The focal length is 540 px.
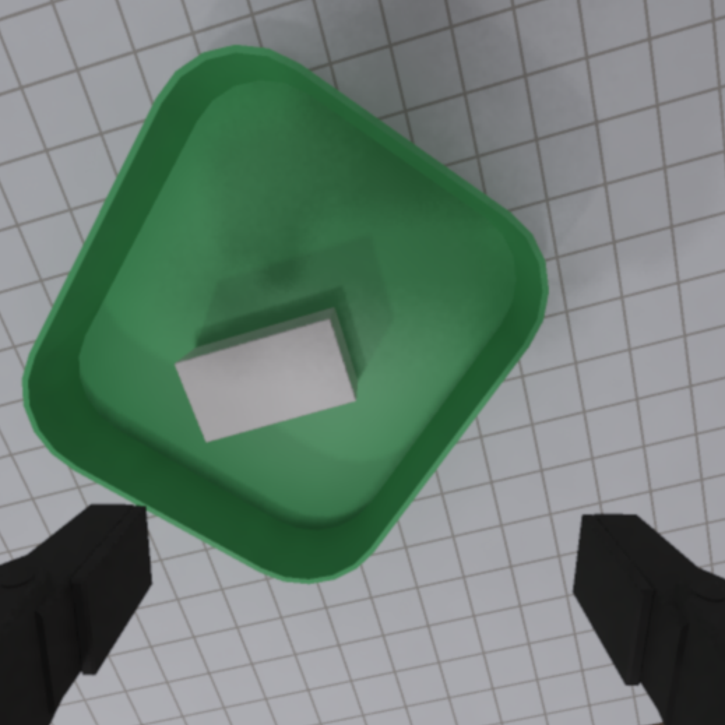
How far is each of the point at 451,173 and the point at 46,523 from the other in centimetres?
24.5

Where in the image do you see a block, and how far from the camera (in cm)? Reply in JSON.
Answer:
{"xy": [268, 375], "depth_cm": 20.9}

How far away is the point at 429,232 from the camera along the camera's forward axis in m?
0.218

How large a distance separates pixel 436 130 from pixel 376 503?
16.0 centimetres

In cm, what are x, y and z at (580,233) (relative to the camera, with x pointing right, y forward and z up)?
(9.0, 22.0, 5.3)

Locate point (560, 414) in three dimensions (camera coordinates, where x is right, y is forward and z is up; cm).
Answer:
(9.0, 24.1, -2.3)

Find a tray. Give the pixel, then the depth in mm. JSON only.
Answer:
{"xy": [257, 250], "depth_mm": 222}

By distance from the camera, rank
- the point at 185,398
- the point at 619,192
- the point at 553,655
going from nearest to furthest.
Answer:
the point at 619,192, the point at 185,398, the point at 553,655

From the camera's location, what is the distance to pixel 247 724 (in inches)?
11.50

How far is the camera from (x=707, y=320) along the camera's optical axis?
22.9cm

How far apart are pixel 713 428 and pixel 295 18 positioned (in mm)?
246

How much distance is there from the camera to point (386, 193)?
0.215 metres

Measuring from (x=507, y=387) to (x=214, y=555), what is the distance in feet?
0.534

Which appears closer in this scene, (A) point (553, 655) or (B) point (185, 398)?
(B) point (185, 398)

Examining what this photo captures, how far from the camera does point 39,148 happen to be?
0.707ft

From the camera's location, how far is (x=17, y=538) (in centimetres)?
26.4

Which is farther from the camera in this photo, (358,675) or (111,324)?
(358,675)

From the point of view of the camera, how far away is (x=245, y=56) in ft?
0.568

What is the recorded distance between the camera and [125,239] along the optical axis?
0.211 metres
